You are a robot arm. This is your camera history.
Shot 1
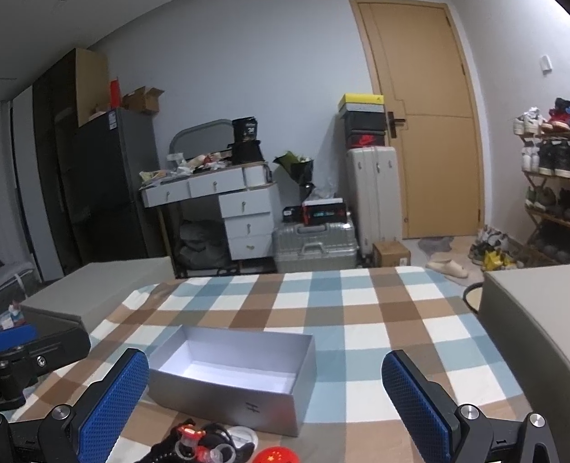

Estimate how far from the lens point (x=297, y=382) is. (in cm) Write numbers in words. twenty-two centimetres
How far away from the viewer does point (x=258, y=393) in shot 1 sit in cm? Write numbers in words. twenty-one centimetres
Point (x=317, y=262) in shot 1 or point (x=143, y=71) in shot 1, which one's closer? point (x=317, y=262) in shot 1
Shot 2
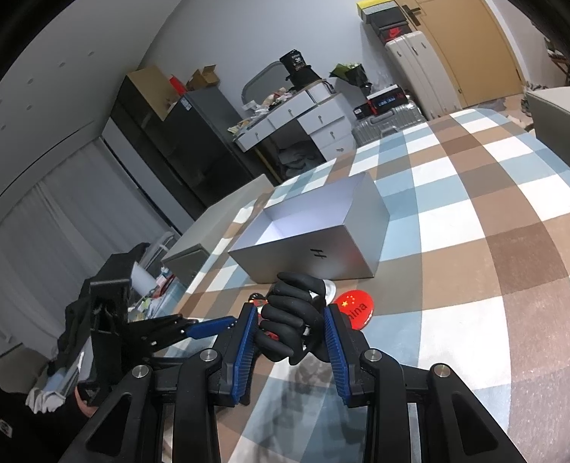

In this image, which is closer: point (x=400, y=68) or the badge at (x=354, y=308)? the badge at (x=354, y=308)
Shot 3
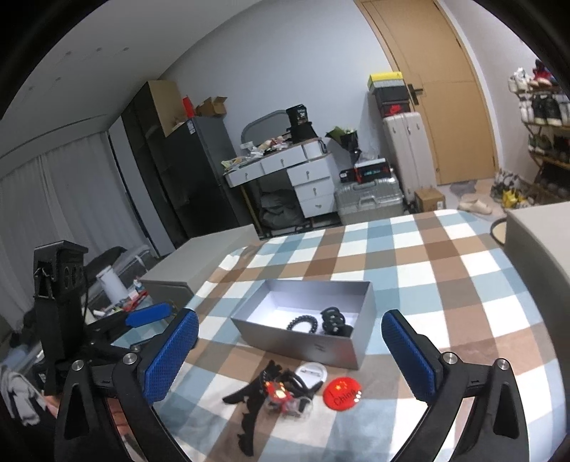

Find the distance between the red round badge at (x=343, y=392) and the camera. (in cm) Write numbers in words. twenty centimetres
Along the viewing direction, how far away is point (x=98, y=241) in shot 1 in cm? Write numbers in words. two hundred five centimetres
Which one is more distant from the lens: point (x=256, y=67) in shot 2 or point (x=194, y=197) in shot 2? point (x=194, y=197) in shot 2
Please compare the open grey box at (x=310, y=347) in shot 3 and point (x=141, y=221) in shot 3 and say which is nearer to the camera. the open grey box at (x=310, y=347) in shot 3
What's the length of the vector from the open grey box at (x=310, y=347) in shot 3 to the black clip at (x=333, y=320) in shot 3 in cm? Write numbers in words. four centimetres
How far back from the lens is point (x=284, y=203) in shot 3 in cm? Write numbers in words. two hundred eleven centimetres
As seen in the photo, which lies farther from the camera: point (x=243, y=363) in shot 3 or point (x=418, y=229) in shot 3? point (x=418, y=229) in shot 3
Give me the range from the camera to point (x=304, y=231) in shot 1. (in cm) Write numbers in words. one hundred fifty-five centimetres
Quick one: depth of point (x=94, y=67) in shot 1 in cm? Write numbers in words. one hundred eighty-nine centimetres
